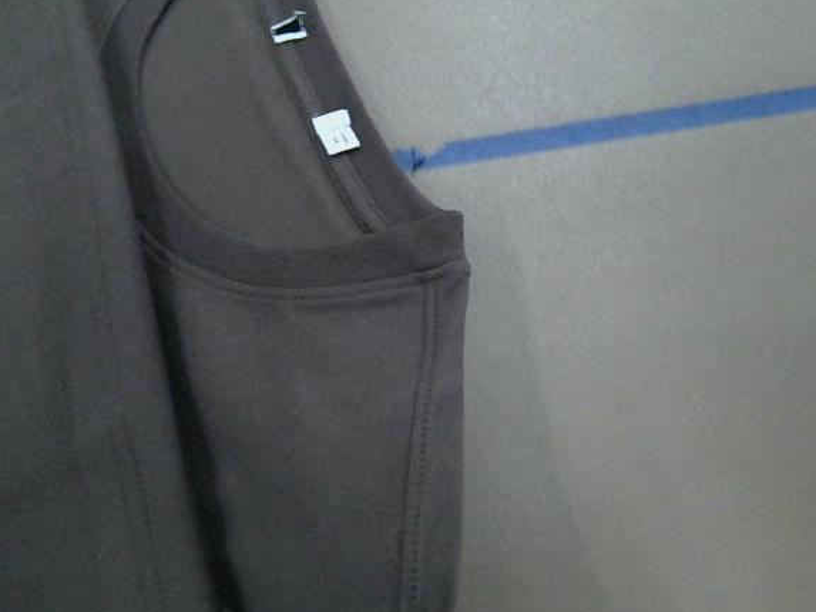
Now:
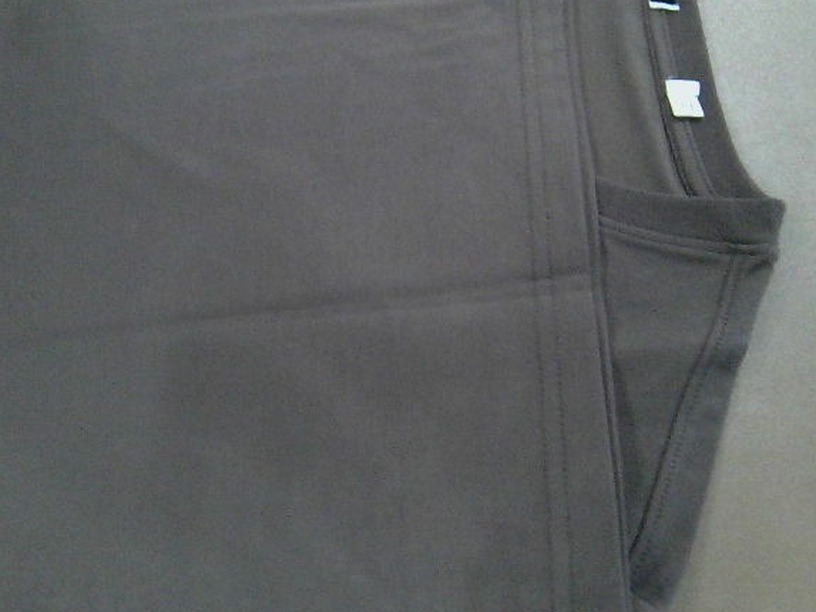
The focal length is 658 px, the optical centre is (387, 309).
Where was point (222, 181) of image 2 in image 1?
out of view
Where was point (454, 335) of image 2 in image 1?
out of view
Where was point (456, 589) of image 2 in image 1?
out of view
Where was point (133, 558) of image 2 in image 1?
out of view
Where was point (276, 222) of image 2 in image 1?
out of view
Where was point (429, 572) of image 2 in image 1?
out of view
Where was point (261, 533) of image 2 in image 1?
out of view
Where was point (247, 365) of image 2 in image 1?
out of view
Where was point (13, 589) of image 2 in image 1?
out of view
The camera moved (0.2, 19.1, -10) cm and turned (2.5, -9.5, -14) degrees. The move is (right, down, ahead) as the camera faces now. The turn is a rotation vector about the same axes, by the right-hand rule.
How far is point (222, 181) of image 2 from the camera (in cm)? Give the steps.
In image 1: out of view, so can't triangulate
Depth by eye ~ 28.6 cm
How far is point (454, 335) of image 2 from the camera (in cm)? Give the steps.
In image 1: out of view, so can't triangulate
Depth by eye ~ 24.6 cm
